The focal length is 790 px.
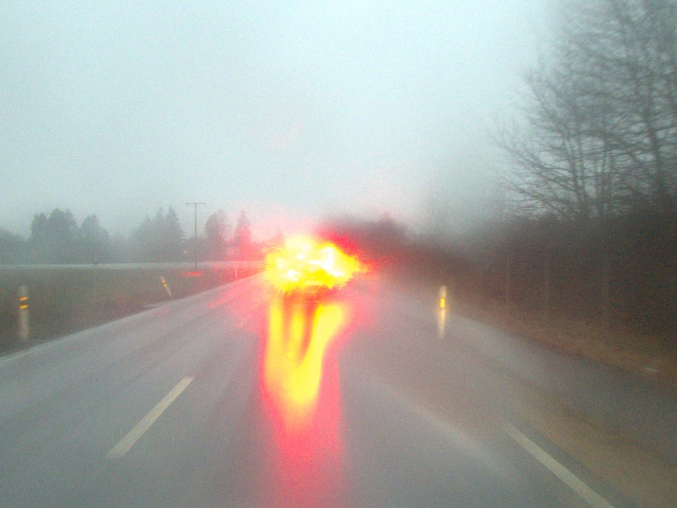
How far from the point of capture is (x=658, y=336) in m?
18.4

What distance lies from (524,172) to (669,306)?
555 inches

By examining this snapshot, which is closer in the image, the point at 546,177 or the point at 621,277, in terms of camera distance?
the point at 621,277

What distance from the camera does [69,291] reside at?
28.5 meters

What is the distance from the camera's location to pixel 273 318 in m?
22.4

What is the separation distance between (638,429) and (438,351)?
6478mm

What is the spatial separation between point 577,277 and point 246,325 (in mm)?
11077

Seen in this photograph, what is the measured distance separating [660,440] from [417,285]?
913 centimetres

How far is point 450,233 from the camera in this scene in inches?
2340

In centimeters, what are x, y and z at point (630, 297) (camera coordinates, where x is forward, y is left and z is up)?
(2020, -741, -106)

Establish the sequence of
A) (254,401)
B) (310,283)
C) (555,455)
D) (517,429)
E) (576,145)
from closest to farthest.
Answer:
(555,455) → (517,429) → (254,401) → (576,145) → (310,283)

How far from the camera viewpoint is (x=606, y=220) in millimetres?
23657

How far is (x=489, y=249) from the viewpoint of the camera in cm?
3842

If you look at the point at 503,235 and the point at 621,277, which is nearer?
the point at 621,277

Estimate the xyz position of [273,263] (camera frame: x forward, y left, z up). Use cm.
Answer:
(2238, 183, -26)

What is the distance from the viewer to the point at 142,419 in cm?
746

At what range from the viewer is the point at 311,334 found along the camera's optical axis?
22603 mm

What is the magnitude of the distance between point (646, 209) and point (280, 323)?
394 inches

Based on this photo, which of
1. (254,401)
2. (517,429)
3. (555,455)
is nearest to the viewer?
(555,455)

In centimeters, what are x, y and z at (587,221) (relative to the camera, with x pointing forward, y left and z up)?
(2432, -762, 95)

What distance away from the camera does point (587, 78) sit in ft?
63.0

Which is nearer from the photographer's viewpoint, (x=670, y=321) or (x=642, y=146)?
(x=670, y=321)

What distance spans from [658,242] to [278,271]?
1016cm
